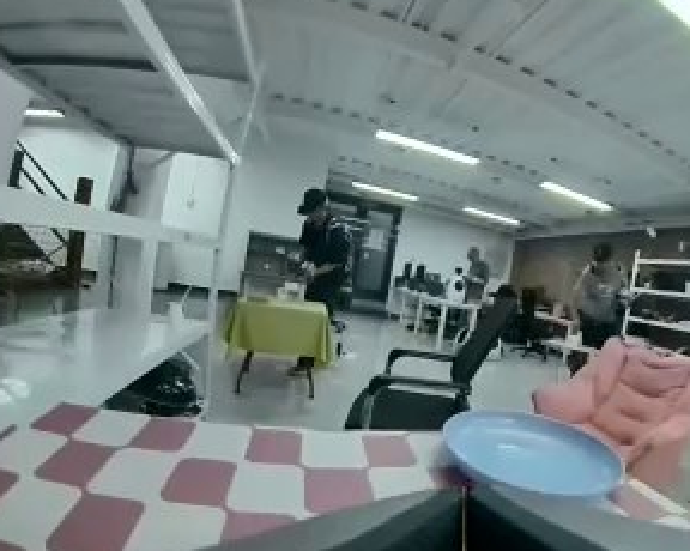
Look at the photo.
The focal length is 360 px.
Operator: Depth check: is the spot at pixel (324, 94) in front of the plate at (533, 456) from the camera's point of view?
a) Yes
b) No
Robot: b) No
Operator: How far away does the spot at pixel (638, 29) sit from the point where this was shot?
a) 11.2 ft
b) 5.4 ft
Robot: b) 5.4 ft
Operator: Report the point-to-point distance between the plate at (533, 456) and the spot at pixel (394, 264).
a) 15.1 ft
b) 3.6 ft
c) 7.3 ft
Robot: a) 15.1 ft
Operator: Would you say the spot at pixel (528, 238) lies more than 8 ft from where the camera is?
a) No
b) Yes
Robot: b) Yes
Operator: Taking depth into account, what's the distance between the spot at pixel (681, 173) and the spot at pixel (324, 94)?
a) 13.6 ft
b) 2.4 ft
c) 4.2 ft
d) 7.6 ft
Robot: a) 13.6 ft
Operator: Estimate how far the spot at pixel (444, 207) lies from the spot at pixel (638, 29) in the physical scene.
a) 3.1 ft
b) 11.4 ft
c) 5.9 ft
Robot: b) 11.4 ft
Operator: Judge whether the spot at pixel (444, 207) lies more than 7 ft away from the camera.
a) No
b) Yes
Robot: b) Yes
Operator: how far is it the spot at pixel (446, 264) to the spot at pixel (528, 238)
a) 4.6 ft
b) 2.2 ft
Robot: a) 4.6 ft
